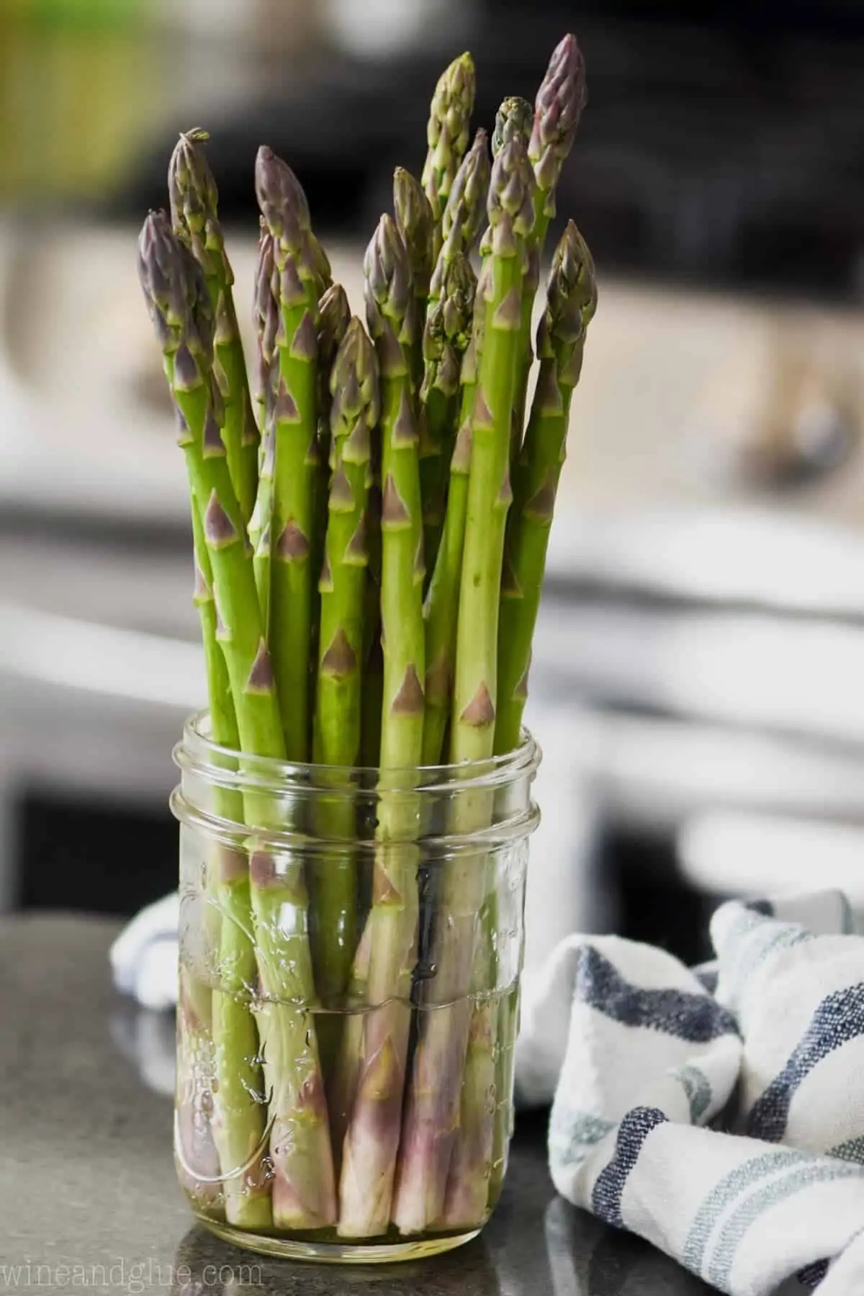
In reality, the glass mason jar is 7.9 centimetres wide.
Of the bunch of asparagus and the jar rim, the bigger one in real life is the bunch of asparagus.
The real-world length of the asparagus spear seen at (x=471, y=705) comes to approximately 25.5 centimetres.
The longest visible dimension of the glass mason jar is 11.4 centimetres.
